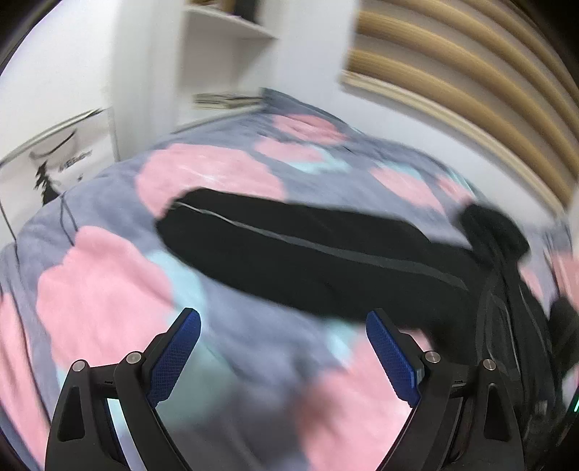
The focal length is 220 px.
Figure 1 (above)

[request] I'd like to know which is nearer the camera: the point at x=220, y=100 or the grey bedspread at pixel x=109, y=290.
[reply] the grey bedspread at pixel x=109, y=290
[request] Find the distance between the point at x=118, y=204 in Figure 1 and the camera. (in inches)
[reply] 11 in
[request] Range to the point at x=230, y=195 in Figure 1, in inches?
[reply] 13 in
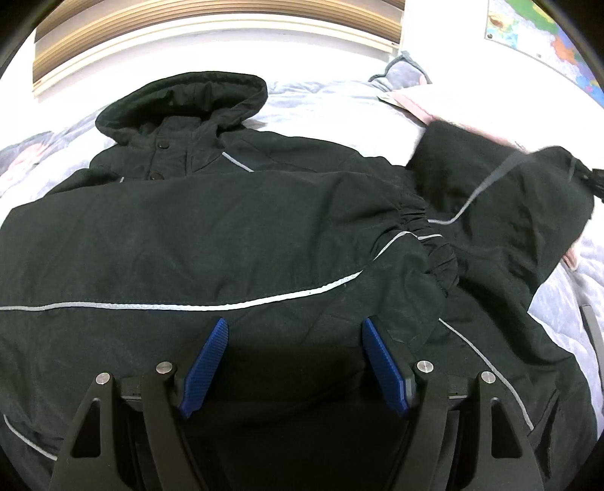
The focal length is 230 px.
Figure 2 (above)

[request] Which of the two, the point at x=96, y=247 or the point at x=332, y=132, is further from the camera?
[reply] the point at x=332, y=132
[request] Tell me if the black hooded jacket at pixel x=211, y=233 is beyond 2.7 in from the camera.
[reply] yes
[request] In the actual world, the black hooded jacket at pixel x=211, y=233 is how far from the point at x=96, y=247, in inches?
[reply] 4 in
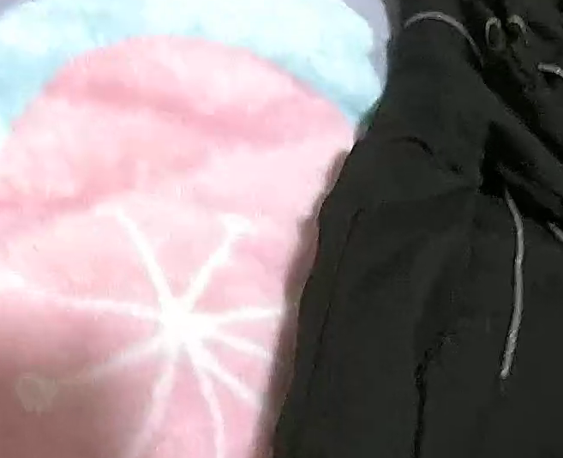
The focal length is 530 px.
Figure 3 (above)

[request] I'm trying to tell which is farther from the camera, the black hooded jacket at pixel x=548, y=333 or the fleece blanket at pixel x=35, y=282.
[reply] the black hooded jacket
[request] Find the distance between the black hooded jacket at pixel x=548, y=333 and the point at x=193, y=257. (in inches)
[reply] 5 in
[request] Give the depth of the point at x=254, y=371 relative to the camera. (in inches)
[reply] 5 in
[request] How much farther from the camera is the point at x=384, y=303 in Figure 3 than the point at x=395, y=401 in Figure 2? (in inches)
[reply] 3 in
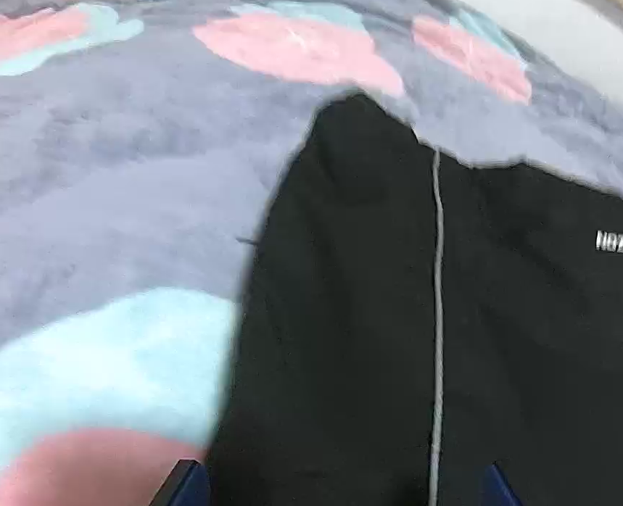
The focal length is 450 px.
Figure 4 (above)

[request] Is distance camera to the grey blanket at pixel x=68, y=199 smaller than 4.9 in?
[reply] no
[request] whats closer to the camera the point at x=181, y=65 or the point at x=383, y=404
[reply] the point at x=383, y=404
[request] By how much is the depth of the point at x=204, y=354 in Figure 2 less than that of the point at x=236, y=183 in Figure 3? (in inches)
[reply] 3 in
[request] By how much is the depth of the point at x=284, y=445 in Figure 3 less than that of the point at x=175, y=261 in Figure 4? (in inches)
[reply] 5 in
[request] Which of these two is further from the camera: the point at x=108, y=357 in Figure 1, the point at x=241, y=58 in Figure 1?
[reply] the point at x=241, y=58 in Figure 1
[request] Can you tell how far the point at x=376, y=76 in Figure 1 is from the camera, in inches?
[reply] 24 in
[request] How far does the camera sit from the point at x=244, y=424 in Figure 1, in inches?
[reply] 5 in
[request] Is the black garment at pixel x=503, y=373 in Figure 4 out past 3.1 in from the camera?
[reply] yes
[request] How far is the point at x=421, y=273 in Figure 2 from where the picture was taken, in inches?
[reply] 5 in
